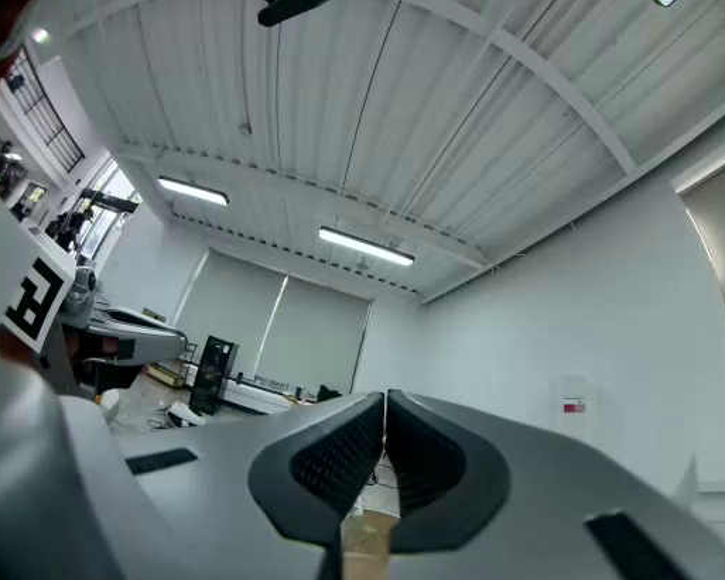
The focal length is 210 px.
Between the spot at pixel [320, 336] and the spot at pixel [383, 158], which is nearer the lens? Return JSON.
=> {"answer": "spot at pixel [383, 158]"}
Estimate the distance from the camera to the spot at pixel [444, 278]. (in cm) Return JSON.
=> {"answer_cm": 330}
Would you say the spot at pixel [362, 160] is behind the spot at pixel [304, 357], depth-wise, from the camera's view? Return JSON.
=> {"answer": false}
Is the distance from the camera to the spot at pixel [221, 361] smaller than the distance from the camera to the spot at pixel [550, 236]? Return JSON.
=> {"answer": false}
What's the length of the vector from the spot at pixel [383, 158] to the spot at pixel [550, 236]? (in cm) Return JSON.
=> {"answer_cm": 178}
Give an estimate of the distance between the spot at pixel [362, 160] and the spot at pixel [304, 357]. (in cm) Return JSON.
=> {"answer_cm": 321}
dist the spot at pixel [444, 278] to the spot at pixel [221, 361]? (in cm) Return JSON.
=> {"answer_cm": 358}
